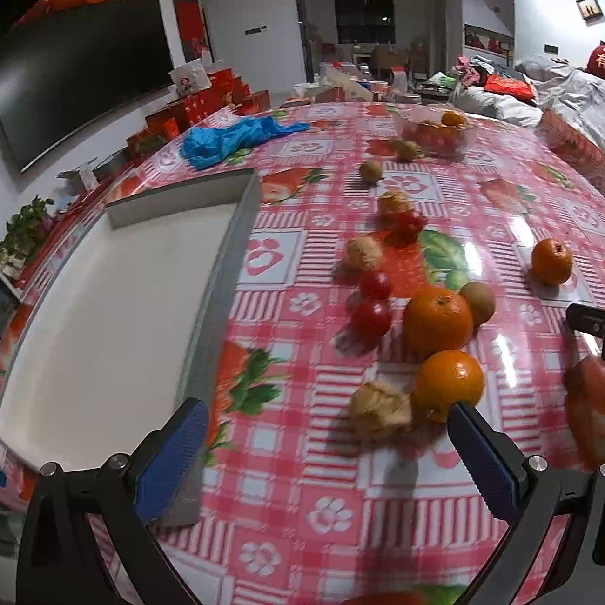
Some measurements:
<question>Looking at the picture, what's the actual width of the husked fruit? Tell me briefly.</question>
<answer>I'd say 29 mm.</answer>
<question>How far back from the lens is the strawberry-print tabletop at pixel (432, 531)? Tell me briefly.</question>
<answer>About 99 mm.</answer>
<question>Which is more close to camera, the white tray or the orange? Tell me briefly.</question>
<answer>The orange, by the look of it.</answer>
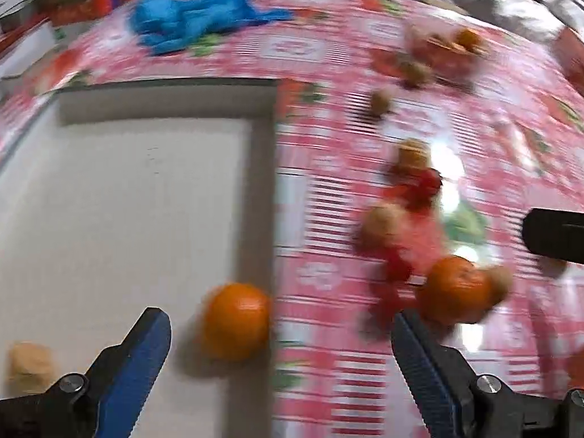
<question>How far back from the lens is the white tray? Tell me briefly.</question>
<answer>About 232 mm.</answer>
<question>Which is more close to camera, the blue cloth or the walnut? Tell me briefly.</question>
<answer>The walnut, by the look of it.</answer>
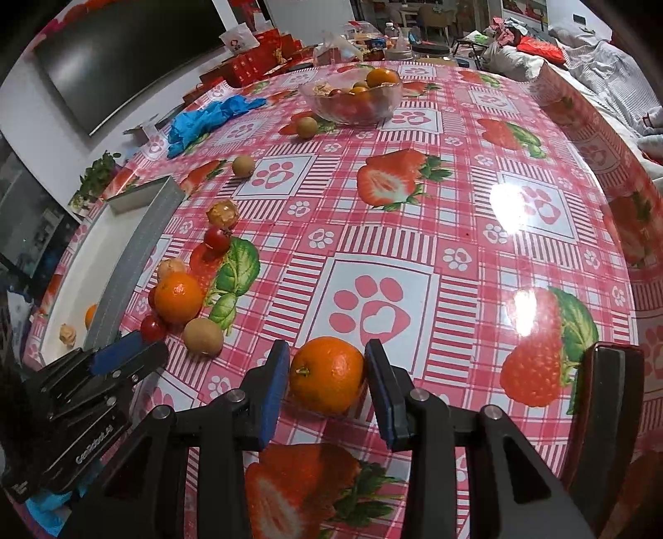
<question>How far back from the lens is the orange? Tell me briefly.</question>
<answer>About 98 mm.</answer>
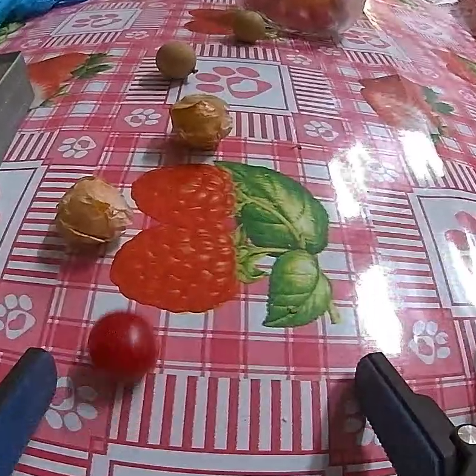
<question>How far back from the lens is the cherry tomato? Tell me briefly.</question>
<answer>About 100 mm.</answer>
